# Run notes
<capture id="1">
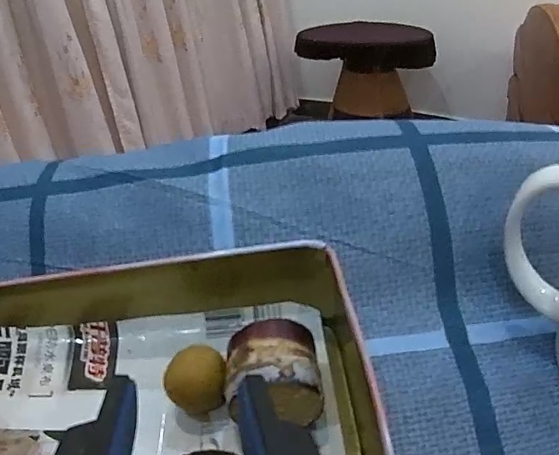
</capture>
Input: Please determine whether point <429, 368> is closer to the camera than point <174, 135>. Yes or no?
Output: yes
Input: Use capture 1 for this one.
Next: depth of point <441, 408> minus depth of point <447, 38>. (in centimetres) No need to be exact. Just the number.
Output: -190
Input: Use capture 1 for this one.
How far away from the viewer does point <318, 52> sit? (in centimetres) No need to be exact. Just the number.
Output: 177
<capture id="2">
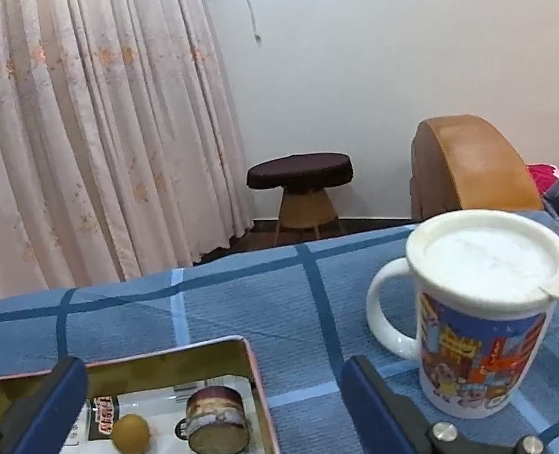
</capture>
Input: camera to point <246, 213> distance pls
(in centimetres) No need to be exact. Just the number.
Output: 252
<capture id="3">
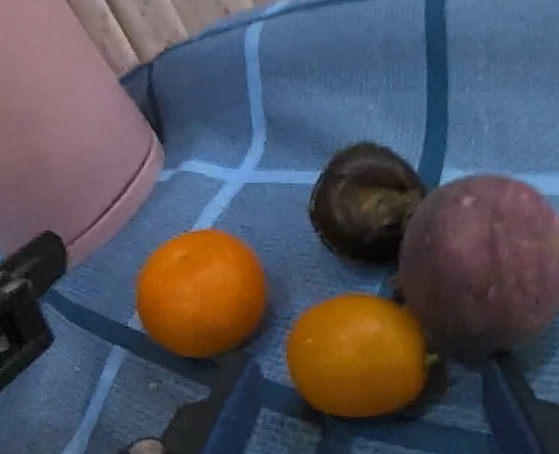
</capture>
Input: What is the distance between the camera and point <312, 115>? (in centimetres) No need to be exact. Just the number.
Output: 23
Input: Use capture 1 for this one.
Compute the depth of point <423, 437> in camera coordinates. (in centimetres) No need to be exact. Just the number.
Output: 15
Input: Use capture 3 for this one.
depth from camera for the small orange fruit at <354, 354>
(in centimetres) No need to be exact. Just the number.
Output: 11
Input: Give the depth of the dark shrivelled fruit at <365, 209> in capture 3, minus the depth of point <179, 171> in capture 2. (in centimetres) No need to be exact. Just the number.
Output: -176
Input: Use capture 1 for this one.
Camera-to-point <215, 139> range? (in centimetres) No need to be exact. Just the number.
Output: 24
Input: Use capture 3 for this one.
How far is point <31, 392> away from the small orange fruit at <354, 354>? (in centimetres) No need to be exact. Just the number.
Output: 17
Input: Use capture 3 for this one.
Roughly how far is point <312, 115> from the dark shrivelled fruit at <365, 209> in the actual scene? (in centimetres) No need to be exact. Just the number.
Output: 9
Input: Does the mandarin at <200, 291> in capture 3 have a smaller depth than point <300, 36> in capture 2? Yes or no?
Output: yes
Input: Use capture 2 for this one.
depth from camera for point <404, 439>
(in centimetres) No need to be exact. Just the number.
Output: 7
